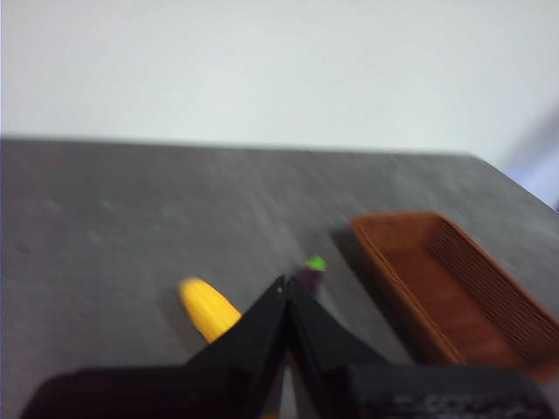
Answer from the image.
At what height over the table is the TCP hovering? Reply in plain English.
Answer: The drop is 10.6 inches.
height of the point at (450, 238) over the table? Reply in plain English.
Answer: It's 1.9 inches up.
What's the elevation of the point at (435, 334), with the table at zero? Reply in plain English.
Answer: It's 2.0 inches up.
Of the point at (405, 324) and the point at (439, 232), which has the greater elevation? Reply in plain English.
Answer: It's the point at (439, 232).
